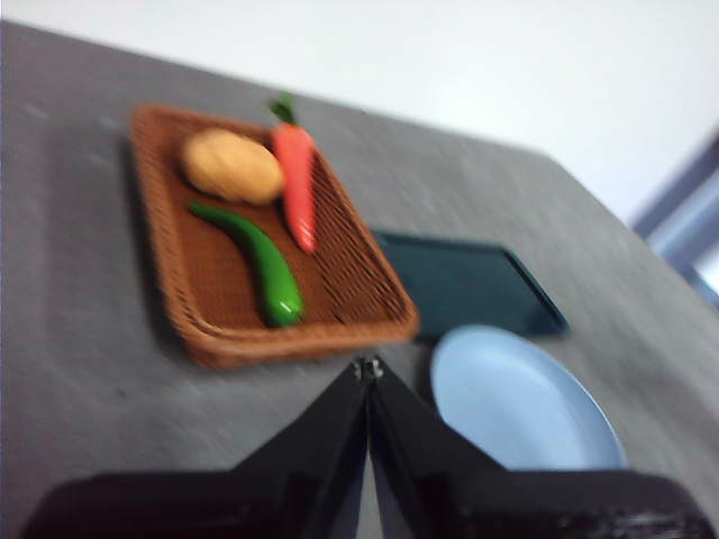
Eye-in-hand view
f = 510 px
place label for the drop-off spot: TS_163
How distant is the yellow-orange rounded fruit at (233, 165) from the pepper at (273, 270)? 120 mm.
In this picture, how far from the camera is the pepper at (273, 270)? 411 mm.
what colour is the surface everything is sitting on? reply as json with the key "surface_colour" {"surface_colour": "grey"}
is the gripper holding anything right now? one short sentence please no, the gripper isn't holding anything.
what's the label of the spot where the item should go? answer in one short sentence it should go to TS_163.
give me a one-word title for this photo tabletop
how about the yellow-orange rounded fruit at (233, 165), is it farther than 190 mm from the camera Yes.
